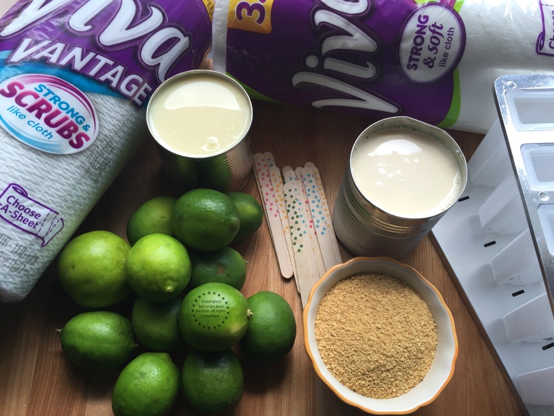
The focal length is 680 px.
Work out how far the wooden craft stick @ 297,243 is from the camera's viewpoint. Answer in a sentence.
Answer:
Its depth is about 52.7cm.
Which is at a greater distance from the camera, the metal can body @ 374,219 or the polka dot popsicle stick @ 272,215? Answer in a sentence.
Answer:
The polka dot popsicle stick is the farther one.
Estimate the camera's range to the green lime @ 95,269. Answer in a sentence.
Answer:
It's 46.5cm away.
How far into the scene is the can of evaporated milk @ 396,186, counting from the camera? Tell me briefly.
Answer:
47.3cm from the camera.
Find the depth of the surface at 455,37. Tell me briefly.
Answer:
Roughly 47.8cm.
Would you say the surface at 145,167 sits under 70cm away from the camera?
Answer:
Yes
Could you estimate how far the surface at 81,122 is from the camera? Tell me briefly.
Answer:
Somewhere near 46.7cm.
